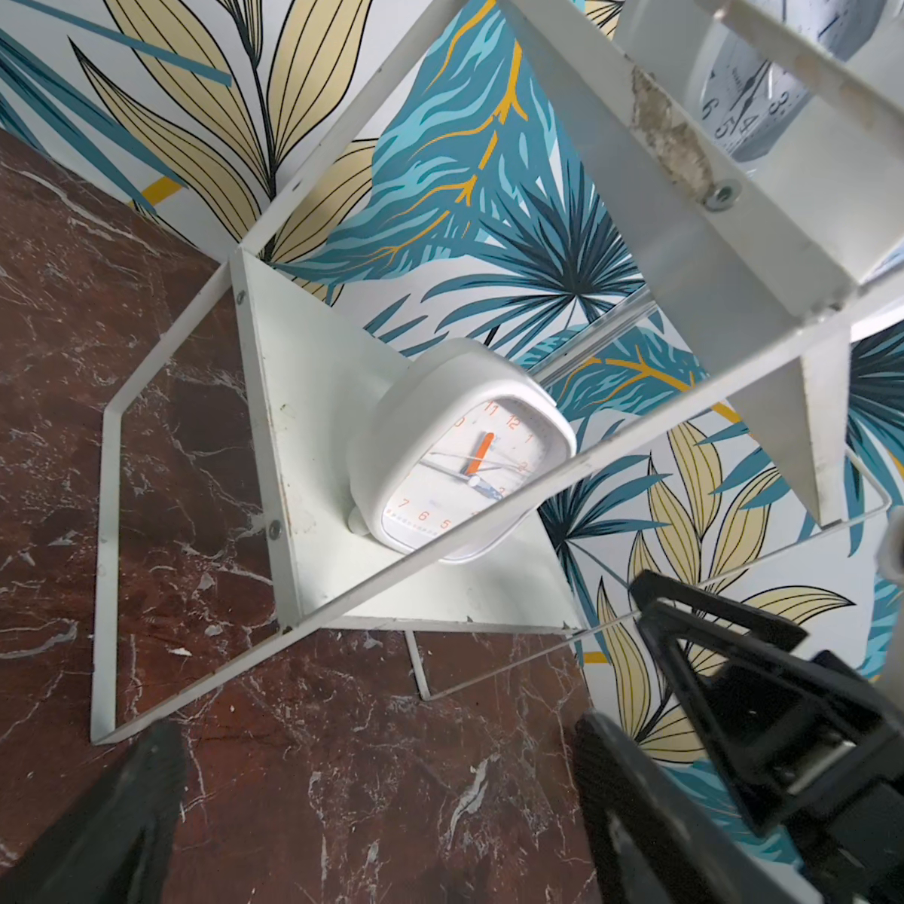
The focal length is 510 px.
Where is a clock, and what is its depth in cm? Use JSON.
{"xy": [467, 428], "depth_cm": 21.1}
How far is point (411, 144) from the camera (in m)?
0.572
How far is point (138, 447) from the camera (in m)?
0.367
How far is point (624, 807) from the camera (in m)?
0.076
